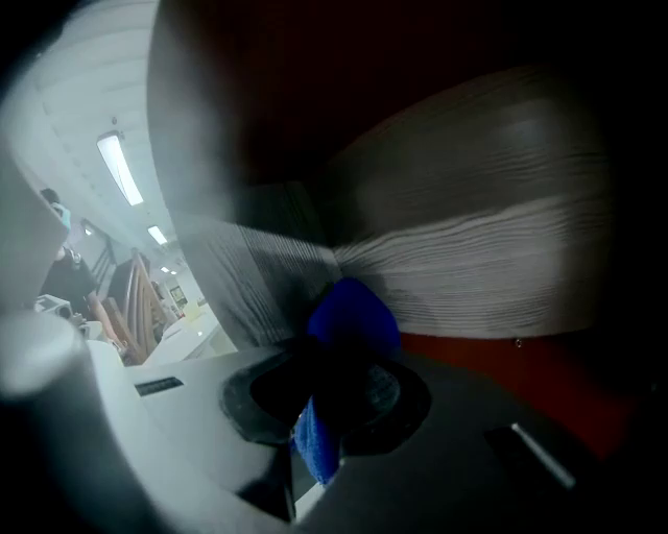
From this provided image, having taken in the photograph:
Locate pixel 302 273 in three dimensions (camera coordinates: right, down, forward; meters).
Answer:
(-0.032, 0.011, 0.157)

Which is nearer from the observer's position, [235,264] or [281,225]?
[235,264]

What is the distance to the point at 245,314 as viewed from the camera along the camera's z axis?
0.378ft

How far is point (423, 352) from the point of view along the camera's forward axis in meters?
0.130

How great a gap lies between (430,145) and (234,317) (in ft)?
0.626

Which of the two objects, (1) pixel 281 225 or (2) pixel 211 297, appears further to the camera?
(1) pixel 281 225

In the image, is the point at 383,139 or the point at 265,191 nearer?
the point at 383,139

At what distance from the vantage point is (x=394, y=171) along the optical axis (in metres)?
0.106

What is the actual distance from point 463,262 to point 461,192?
51 mm

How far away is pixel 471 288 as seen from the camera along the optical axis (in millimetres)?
101

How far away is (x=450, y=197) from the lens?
0.090 m

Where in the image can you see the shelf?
(490,261)

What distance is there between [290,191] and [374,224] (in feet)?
0.308

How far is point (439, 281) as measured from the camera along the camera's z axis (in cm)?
11.7

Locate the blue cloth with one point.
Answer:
(353,312)

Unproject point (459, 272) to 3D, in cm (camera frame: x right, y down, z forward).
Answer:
(9.8, 0.8, 10.4)

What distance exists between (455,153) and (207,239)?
0.185 m

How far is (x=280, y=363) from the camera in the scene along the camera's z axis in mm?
69

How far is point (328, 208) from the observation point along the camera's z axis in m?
0.163
